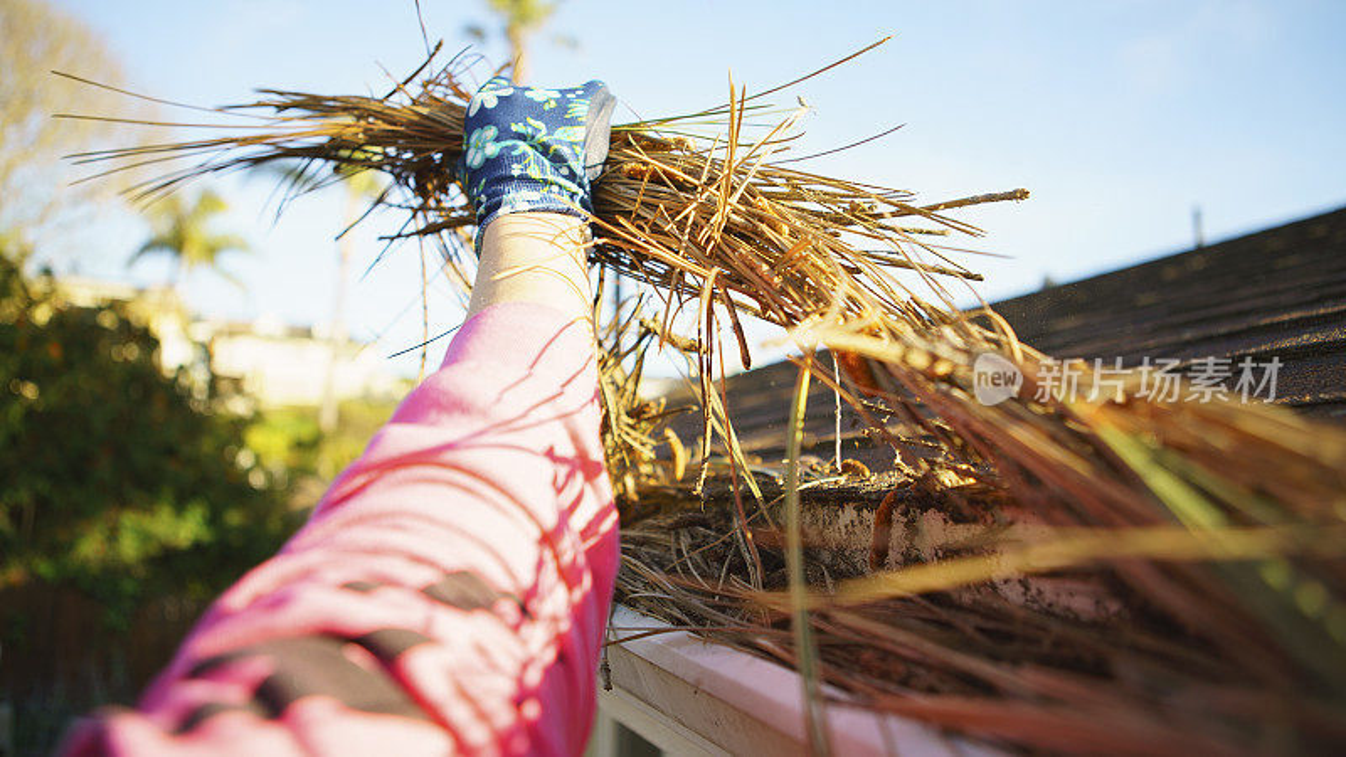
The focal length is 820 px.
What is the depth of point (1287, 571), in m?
0.405
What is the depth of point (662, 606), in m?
0.519
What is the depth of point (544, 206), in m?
0.513
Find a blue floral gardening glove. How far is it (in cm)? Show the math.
Pixel: (534, 148)
Endpoints: (463, 187), (614, 101)
Apparent size = sqrt((614 - 463)^2 + (187 - 101)^2) = 174 px
Actual size ≈ 11.0 cm
Distance from the camera = focal length * actual size / apparent size = 820 * 11.0 / 174 = 51.8 cm
